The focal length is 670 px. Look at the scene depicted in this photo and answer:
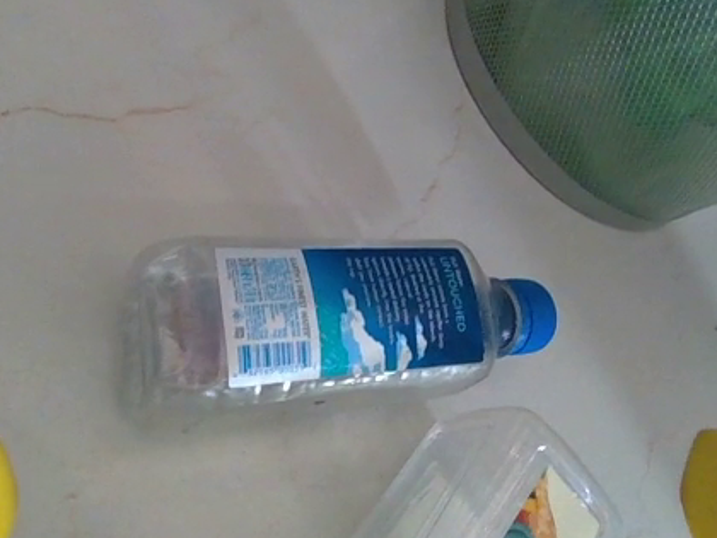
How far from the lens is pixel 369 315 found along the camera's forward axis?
20.9cm

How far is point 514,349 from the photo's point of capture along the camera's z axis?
0.869ft

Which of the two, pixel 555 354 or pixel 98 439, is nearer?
pixel 98 439

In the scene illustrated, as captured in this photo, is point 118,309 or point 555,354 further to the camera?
point 555,354

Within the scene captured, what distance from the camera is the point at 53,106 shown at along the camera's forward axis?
235mm

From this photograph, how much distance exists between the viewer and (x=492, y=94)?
0.36 m

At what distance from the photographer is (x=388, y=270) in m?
0.22

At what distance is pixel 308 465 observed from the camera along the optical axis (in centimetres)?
23.9

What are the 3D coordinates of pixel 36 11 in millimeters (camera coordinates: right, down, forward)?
(-123, -99, 245)

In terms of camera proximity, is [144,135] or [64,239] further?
[144,135]

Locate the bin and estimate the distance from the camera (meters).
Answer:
(676, 12), 0.276 meters

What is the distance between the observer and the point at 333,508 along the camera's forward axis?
238 mm

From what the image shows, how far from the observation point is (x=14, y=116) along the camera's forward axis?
0.742 ft

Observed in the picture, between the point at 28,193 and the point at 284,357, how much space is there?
106mm

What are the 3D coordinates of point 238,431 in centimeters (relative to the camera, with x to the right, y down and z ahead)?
(-4.1, 5.4, 22.9)

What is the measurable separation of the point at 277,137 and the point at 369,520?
155 mm

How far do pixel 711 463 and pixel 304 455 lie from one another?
0.17m

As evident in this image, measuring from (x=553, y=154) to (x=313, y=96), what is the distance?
134mm
